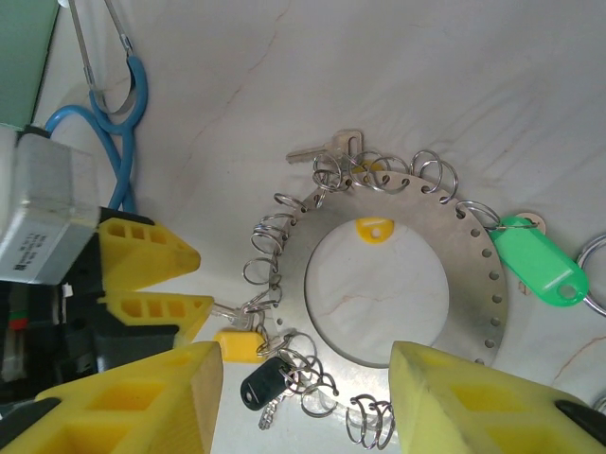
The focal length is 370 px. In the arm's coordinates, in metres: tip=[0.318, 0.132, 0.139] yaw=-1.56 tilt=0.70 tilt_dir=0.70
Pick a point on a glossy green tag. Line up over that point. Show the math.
Glossy green tag: pixel (544, 265)
Where the gripper would land: (413, 298)
Error right in the image ≈ 0.061 m
Error up in the image ≈ 0.020 m
Image right, in the arm's axes = (cos(yaw), sin(yaw)) = (cos(-1.56), sin(-1.56)) = (0.011, -1.000)
Image up, in the arm's axes = (-sin(yaw), cos(yaw)) = (1.000, 0.011)
Move = error right × image right + error up × image up = 0.061 × (0.011, -1.000) + 0.020 × (1.000, 0.011) = (0.021, -0.061) m
Target = tip + move = (0.318, 0.132) + (0.021, -0.061) = (0.339, 0.071) m
Length of the move = √(0.021² + (-0.061)²) = 0.065 m
Already lined up (within 0.02 m)? 0.065 ≥ 0.02, so no
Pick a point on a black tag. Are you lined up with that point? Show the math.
Black tag: pixel (262, 383)
Where the gripper would land: (413, 298)
Error right in the image ≈ -0.094 m
Error up in the image ≈ -0.060 m
Image right, in the arm's axes = (cos(yaw), sin(yaw)) = (cos(-1.56), sin(-1.56)) = (0.011, -1.000)
Image up, in the arm's axes = (-sin(yaw), cos(yaw)) = (1.000, 0.011)
Move = error right × image right + error up × image up = -0.094 × (0.011, -1.000) + (-0.060) × (1.000, 0.011) = (-0.061, 0.093) m
Target = tip + move = (0.318, 0.132) + (-0.061, 0.093) = (0.257, 0.225) m
Length of the move = √((-0.061)² + 0.093²) = 0.111 m
Lined up (within 0.02 m)? 0.111 ≥ 0.02, so no
